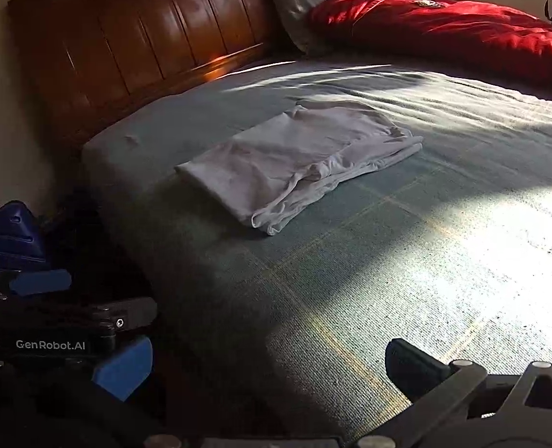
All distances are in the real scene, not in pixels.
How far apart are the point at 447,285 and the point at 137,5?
1150 mm

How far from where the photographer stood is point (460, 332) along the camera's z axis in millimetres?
219

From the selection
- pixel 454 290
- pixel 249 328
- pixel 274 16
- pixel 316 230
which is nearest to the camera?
pixel 454 290

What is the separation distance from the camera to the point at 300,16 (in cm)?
111.3

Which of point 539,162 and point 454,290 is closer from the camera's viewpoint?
point 454,290

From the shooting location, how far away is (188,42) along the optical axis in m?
1.063

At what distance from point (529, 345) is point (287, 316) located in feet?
0.606

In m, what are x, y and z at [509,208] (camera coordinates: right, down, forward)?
(0.230, -0.020, 0.304)

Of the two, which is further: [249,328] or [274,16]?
[274,16]

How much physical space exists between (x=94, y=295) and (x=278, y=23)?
1.143 metres

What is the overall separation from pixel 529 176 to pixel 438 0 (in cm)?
95.1

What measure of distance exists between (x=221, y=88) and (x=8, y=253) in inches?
27.31

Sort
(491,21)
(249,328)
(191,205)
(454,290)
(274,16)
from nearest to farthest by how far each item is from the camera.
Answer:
1. (454,290)
2. (249,328)
3. (191,205)
4. (491,21)
5. (274,16)

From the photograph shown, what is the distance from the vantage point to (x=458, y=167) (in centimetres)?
38.1

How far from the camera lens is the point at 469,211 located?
0.314 m

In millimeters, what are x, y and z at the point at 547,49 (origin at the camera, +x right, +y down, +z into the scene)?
(568, -384, 535)

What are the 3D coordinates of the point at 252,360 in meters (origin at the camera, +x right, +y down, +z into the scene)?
(-0.019, 0.111, 0.280)

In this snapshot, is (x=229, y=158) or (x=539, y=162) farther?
(x=229, y=158)

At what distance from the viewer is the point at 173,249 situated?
406 millimetres

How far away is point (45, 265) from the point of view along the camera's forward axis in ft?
2.345

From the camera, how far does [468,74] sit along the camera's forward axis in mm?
674

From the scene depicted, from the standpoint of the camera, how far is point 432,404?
0.067 metres

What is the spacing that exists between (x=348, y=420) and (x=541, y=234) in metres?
0.238
